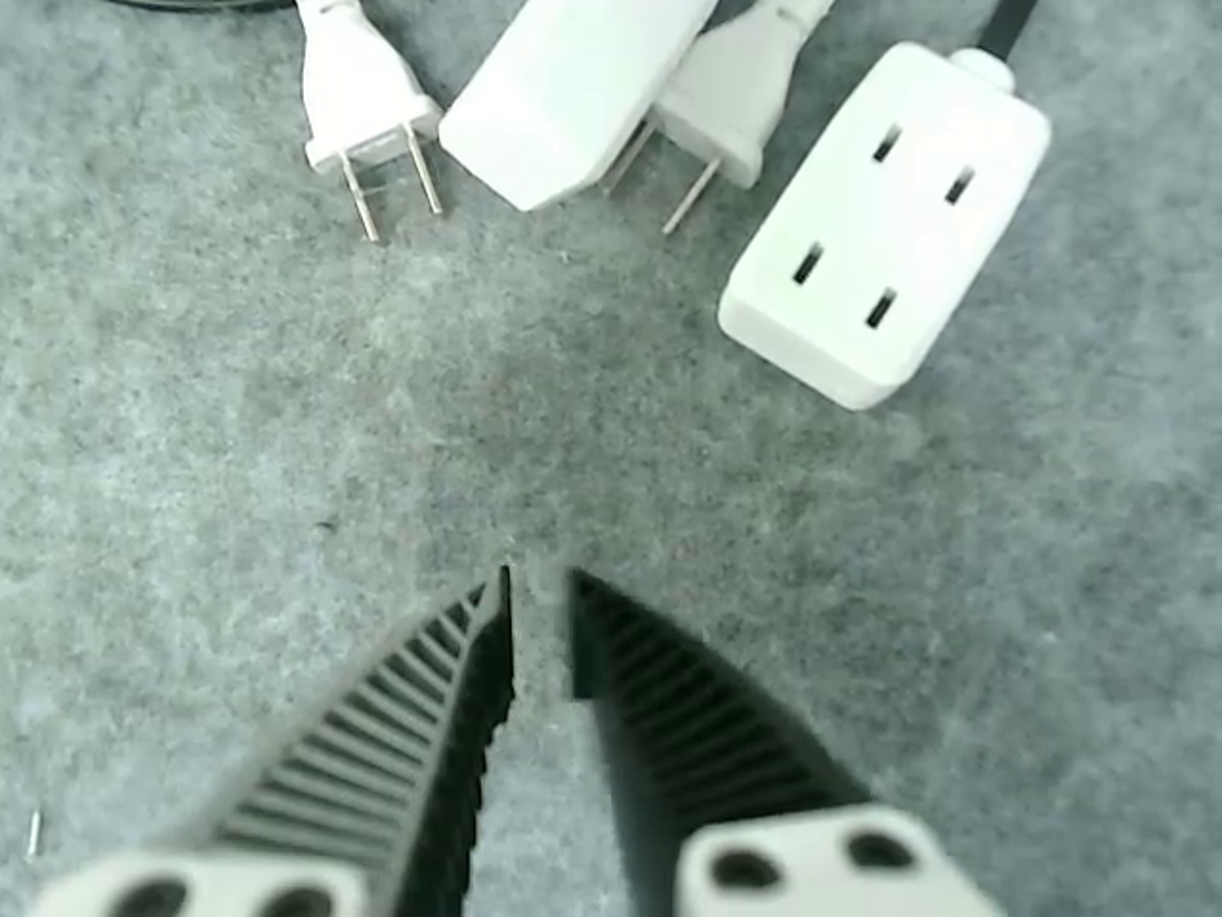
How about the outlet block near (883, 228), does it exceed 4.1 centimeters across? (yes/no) no
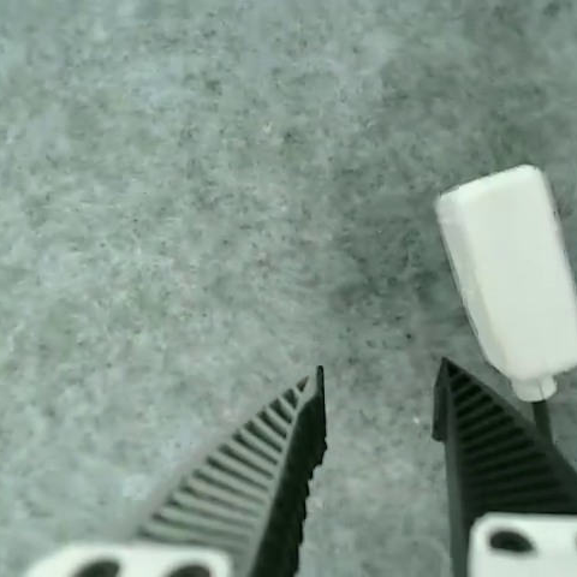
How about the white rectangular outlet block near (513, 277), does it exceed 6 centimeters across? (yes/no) no
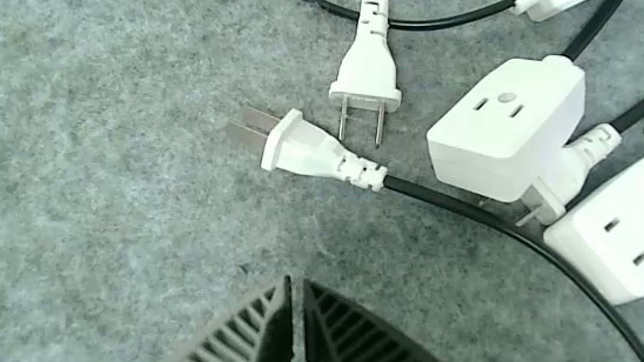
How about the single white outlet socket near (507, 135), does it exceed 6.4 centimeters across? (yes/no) no
